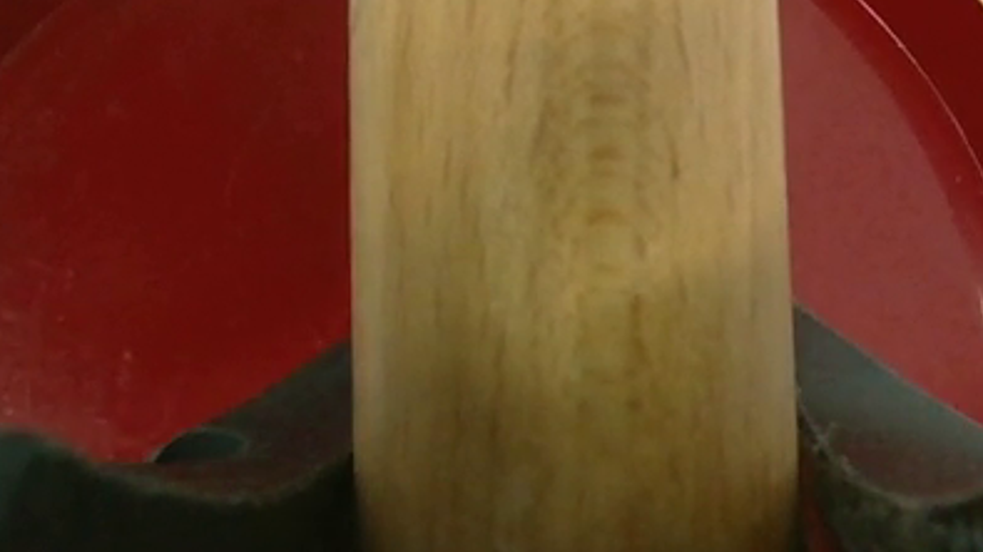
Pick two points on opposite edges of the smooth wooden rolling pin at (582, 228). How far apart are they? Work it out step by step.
Physical size ~ 3.4 cm
Edges: (354, 231), (785, 227)
Size in pixels = sqrt((785 - 354)**2 + (231 - 227)**2) = 431 px
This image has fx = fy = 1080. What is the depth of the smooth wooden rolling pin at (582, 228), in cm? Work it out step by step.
Depth = focal length * physical size / size in pixels = 1080 * 3.4 / 431 = 8.5 cm
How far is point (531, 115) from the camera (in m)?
0.077
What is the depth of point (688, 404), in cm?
7.7
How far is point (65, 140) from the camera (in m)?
0.193
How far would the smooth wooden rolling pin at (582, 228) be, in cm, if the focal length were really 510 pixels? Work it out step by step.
Depth = focal length * physical size / size in pixels = 510 * 3.4 / 431 = 4.0 cm
